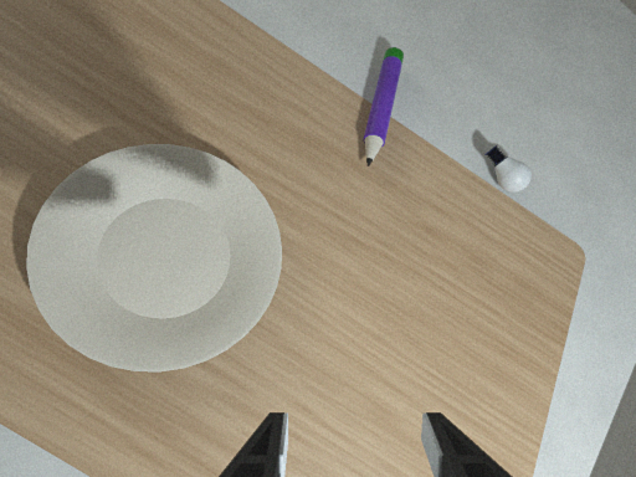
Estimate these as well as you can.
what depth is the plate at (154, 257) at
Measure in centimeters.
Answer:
approximately 25.9 cm
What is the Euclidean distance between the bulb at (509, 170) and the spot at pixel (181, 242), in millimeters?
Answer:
approximately 265 mm
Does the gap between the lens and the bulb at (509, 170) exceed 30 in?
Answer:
no
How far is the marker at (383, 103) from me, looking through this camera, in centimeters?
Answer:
approximately 33.8 cm
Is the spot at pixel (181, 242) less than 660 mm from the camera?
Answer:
yes
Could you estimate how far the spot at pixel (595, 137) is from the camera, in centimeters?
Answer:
approximately 42.8 cm
